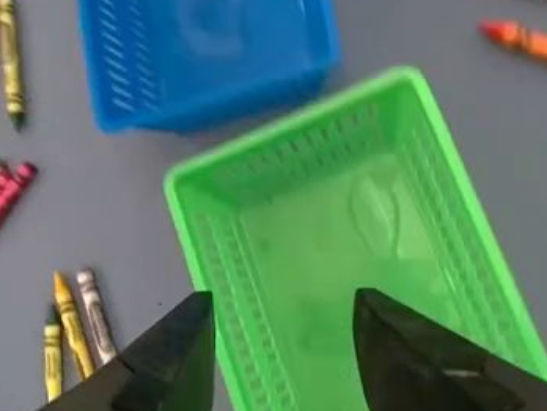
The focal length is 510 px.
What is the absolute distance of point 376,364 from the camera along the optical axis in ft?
0.30

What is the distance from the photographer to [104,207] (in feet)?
0.94

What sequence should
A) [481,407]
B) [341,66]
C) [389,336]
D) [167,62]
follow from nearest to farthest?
[481,407] < [389,336] < [341,66] < [167,62]

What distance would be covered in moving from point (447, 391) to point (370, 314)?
2.6cm

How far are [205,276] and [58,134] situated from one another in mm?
152

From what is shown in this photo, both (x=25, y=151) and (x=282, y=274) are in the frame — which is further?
(x=25, y=151)

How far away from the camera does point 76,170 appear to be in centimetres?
29.3

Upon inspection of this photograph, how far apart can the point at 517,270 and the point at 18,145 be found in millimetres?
283

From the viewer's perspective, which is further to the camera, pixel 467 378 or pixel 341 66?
pixel 341 66

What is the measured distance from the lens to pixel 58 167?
29.6 cm

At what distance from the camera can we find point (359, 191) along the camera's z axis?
0.834 ft

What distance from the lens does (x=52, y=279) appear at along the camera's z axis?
0.29 meters

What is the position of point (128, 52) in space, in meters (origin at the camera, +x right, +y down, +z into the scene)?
(-0.076, -0.079, 0.264)

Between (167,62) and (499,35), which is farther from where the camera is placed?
(167,62)

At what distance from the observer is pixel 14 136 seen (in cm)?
30.6

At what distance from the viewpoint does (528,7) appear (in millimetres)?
250

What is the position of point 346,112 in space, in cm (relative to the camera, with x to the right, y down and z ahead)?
(2.9, -3.7, 21.2)

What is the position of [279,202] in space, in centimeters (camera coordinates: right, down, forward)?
(0.2, -0.1, 26.2)

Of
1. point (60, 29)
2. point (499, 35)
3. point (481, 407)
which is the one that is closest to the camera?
point (481, 407)

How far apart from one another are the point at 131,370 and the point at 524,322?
0.496 feet

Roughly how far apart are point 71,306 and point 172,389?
23.4cm

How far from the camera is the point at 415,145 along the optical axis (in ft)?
0.72

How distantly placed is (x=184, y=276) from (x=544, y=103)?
19.1 centimetres
